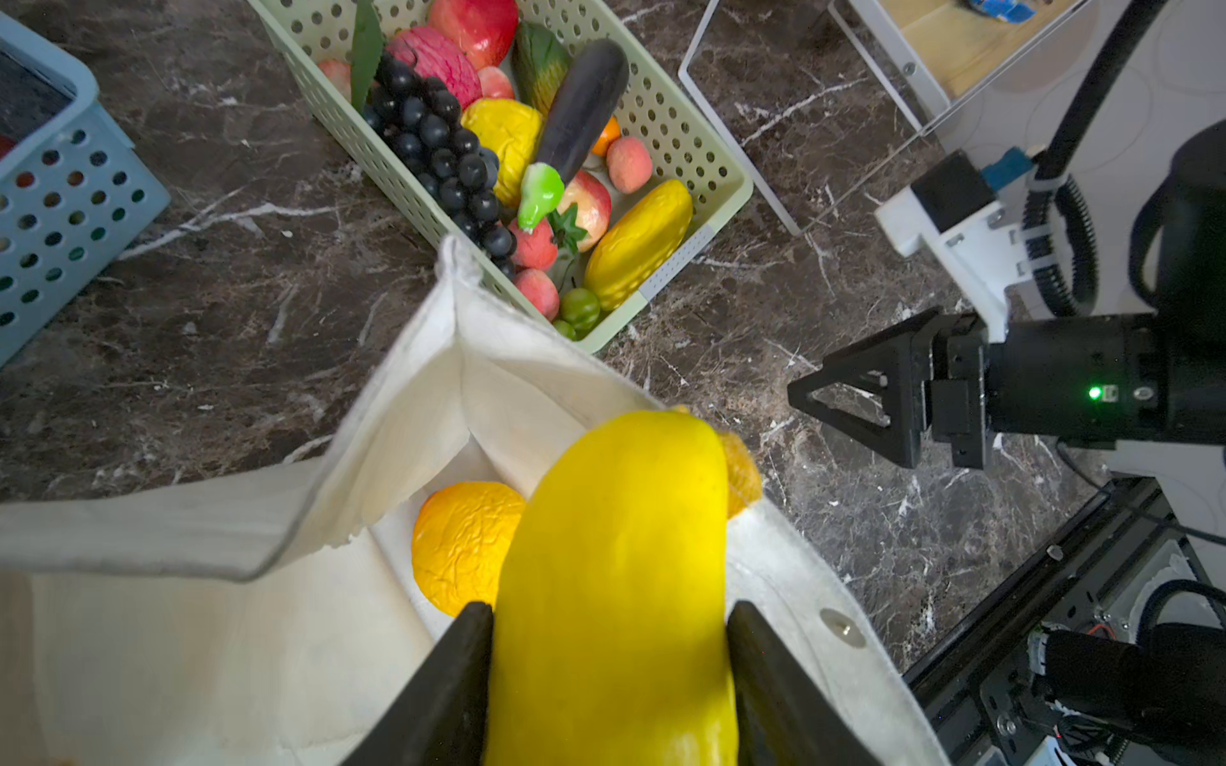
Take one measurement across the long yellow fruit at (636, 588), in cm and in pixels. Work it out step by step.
Actual span ≈ 4.4 cm
Endpoints: (497, 588), (725, 588)
Span in pixels = 725 − 497 = 228 px
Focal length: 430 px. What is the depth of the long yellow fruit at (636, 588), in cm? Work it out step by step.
Depth = focal length × actual span / span in pixels = 430 × 4.4 / 228 = 8.3 cm
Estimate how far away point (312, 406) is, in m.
0.284
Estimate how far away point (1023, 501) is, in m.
0.459
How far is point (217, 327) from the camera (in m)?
0.279
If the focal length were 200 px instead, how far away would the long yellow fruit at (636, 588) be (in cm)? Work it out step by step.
Depth = focal length × actual span / span in pixels = 200 × 4.4 / 228 = 3.9 cm
